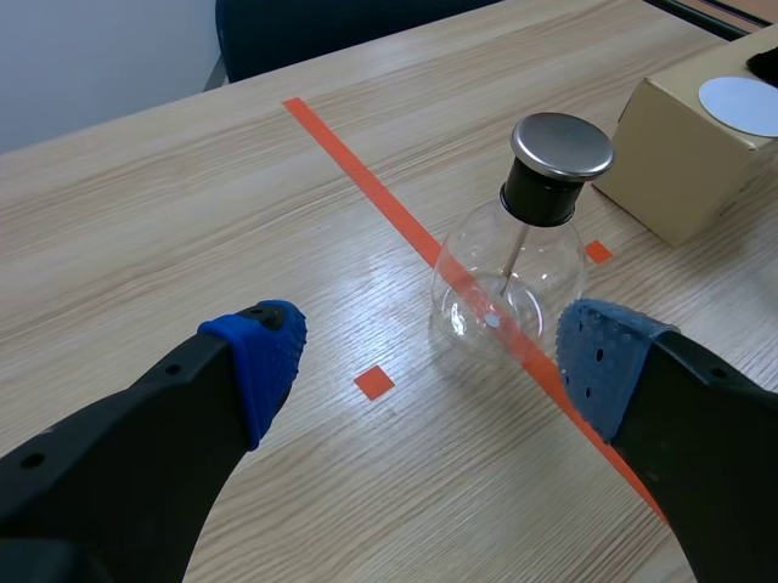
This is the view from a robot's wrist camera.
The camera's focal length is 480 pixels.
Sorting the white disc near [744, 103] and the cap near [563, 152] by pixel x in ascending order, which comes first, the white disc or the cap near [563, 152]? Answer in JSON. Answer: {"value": "the cap"}
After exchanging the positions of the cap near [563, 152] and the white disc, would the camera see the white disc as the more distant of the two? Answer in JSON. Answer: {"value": "no"}
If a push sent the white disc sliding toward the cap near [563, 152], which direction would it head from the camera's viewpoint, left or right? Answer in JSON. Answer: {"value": "left"}
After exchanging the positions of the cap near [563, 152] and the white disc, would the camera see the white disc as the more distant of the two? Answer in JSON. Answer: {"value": "no"}
